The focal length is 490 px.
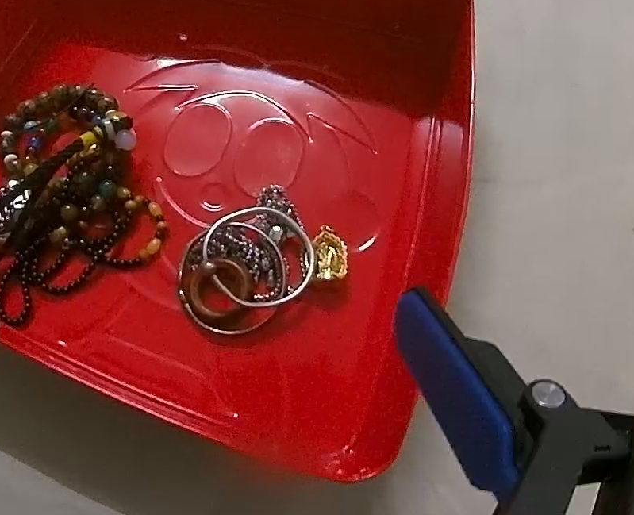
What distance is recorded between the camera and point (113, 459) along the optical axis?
0.19 m

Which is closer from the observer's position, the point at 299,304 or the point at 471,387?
the point at 471,387

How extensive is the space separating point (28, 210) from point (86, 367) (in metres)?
0.08

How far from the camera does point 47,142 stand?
0.23 m

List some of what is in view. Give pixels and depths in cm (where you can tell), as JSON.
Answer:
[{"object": "red square tray", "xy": [447, 82]}, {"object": "dark tassel", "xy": [33, 205], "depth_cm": 20.3}, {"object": "gold charm", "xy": [331, 257], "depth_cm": 21.5}]

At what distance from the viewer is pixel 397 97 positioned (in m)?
0.25

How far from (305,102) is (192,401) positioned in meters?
0.16

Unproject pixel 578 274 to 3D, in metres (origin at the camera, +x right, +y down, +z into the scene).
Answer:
(0.139, 0.016, 0.232)

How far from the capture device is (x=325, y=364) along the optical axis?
0.687 feet

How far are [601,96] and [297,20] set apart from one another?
207mm

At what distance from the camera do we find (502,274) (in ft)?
0.75

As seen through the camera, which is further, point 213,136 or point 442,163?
point 213,136

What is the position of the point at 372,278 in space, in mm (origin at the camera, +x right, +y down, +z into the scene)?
(25, 10, 222)

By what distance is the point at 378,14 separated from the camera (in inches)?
9.40

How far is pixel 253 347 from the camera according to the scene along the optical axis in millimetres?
209

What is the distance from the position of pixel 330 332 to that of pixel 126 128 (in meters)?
0.14

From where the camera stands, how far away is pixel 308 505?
190 millimetres

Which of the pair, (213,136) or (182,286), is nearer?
(182,286)
